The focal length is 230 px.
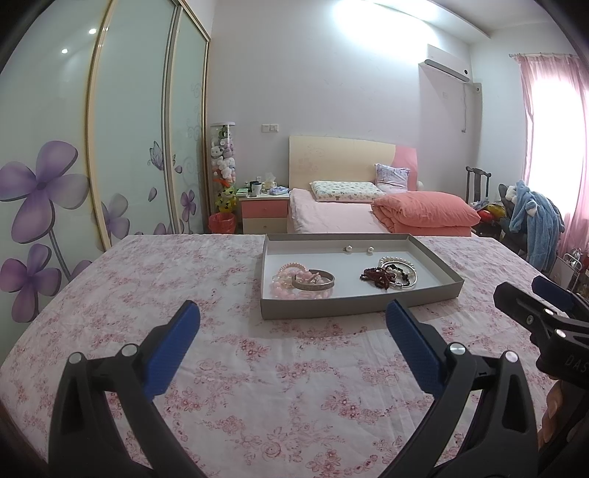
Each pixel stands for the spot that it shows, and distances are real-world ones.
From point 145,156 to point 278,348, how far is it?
136.0cm

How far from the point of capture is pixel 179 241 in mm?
488

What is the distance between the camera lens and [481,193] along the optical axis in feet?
6.732

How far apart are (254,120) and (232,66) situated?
685 millimetres

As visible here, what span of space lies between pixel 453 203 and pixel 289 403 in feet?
5.149

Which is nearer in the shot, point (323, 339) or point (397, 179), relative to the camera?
point (323, 339)

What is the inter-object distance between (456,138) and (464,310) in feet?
10.004

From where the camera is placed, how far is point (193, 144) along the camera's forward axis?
1.783m

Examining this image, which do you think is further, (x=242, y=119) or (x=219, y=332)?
(x=242, y=119)

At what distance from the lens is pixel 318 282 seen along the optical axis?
1.098 ft

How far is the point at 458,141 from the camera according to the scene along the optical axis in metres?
2.197

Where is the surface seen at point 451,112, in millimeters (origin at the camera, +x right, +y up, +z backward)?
(2034, 1645, -2044)

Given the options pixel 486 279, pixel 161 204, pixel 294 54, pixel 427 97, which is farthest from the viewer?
pixel 427 97

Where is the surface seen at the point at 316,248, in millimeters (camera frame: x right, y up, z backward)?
(46, -17, -454)

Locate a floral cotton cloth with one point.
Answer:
[258,386]

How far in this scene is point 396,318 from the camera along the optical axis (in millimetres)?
95

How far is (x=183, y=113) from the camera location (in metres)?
1.461

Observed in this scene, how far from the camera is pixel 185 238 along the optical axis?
503 mm
